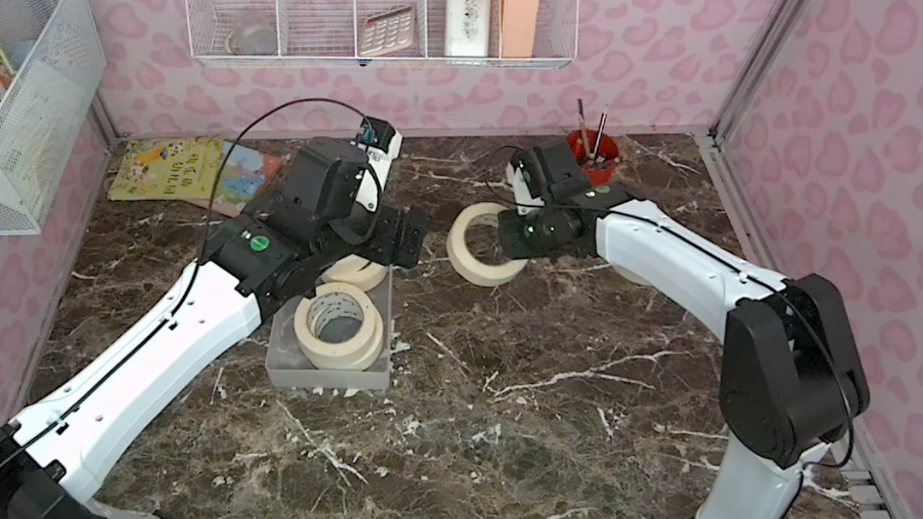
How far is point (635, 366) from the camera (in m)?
0.936
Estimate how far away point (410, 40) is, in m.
0.917
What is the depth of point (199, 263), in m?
0.517
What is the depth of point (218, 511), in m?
0.816
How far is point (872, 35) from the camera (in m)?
0.905
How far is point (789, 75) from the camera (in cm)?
108.6
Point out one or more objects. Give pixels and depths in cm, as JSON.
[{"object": "aluminium corner frame post", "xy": [718, 143], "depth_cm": 125.8}, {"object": "yellow green children's book", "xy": [156, 168], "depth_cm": 118.2}, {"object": "white mesh side basket", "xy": [9, 179], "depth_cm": 74.1}, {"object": "white paper booklet", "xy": [20, 177], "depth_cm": 74.6}, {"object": "clear round container", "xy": [250, 40], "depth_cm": 95.3}]
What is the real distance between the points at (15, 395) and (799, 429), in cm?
100.1
